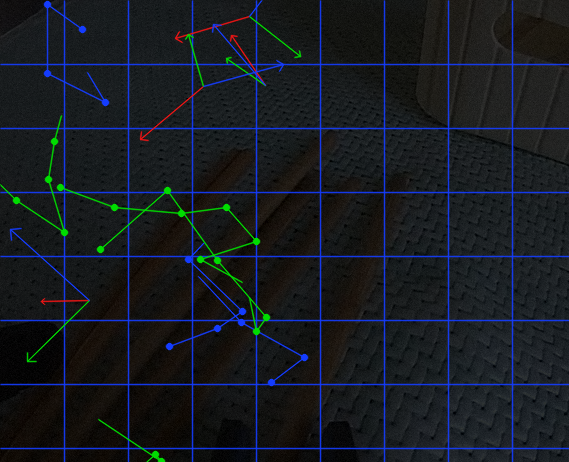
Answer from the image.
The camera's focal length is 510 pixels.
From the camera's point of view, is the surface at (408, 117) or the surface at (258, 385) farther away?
The surface at (408, 117)
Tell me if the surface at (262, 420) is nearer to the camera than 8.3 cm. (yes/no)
No
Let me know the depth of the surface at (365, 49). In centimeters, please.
31.0 cm
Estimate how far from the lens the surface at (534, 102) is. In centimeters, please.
20.8 cm
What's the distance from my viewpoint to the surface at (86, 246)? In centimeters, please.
18.2 cm
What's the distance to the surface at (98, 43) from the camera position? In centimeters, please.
33.9 cm
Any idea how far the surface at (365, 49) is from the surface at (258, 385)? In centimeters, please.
24.2 cm
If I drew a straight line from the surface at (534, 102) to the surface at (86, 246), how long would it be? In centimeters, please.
20.1 cm
